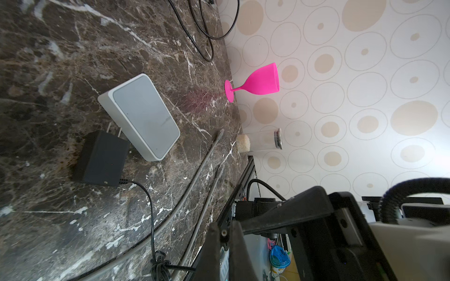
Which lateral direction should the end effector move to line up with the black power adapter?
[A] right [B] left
[B] left
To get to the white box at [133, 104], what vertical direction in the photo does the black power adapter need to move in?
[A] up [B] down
[A] up
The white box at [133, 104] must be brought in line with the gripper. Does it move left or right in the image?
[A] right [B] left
[A] right
